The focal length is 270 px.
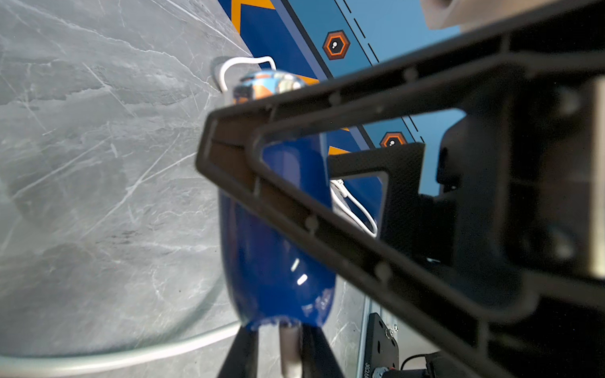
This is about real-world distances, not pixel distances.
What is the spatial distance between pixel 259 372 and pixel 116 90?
0.248 metres

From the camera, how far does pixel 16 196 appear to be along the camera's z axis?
137 millimetres

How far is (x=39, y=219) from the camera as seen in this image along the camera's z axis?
142mm

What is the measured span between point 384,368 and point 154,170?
346 mm

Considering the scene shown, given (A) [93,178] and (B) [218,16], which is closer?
(A) [93,178]

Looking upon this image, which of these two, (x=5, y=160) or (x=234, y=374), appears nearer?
(x=234, y=374)

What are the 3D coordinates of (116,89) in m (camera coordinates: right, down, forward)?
(-0.155, -0.077, 0.209)

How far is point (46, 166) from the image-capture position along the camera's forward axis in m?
0.153

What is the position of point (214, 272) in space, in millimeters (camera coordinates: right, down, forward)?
(-75, 65, 225)

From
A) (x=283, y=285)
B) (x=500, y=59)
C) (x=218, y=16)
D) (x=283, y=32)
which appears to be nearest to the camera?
(x=500, y=59)

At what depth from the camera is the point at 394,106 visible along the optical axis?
5.9 centimetres

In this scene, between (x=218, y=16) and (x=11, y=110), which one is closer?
(x=11, y=110)

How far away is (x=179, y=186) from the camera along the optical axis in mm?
226

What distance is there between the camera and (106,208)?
0.173 m

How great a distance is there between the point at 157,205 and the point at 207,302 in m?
0.081

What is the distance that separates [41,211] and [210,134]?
15.4 cm

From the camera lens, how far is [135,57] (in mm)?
236

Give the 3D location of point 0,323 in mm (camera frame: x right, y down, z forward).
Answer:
(-141, 59, 118)

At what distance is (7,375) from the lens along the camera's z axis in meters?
0.114

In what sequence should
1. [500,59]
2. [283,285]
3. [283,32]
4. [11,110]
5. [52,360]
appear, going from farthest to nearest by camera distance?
[283,32]
[11,110]
[52,360]
[283,285]
[500,59]

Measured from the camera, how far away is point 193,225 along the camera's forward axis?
0.735 feet

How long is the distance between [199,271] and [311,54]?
41.2cm

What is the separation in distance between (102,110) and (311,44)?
0.382m
